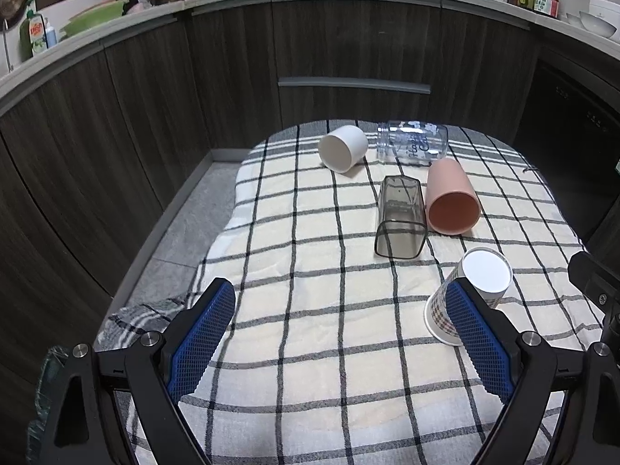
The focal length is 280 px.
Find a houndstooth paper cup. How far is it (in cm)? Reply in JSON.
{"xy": [482, 265], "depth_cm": 22.5}
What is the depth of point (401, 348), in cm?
25.7
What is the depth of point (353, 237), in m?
0.37
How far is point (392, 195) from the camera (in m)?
0.34
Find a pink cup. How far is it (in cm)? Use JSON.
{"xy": [454, 205], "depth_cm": 37.9}
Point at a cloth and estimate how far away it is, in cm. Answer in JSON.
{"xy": [326, 384], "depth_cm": 22.9}
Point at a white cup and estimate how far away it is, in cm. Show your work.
Location: (342, 147)
Edges: (324, 164), (360, 130)
Span in pixels = √((360 − 324)² + (164 − 130)²) = 50 px
Real span ≈ 8.5 cm
Distance = focal length × real span ÷ span in pixels = 280 × 8.5 ÷ 50 = 47.6 cm
